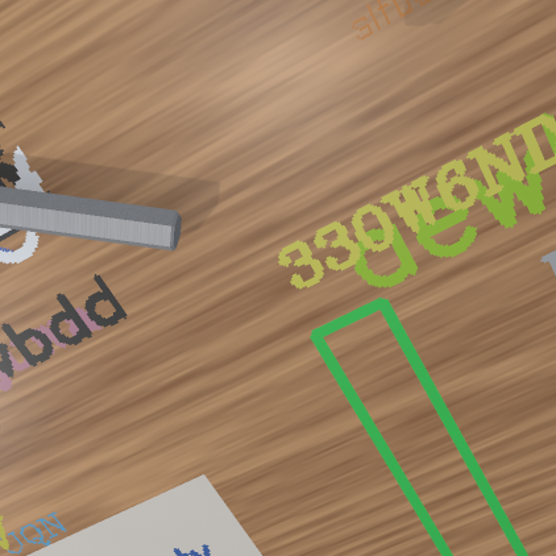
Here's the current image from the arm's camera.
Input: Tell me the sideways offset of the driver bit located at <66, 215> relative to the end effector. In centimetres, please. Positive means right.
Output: -5.4
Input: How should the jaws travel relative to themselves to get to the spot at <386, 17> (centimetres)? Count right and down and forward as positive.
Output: 1.7, -5.5, 5.7
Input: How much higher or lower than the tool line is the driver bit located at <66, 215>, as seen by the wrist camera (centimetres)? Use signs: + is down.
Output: -1.3
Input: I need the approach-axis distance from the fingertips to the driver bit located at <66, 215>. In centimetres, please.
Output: 5.0
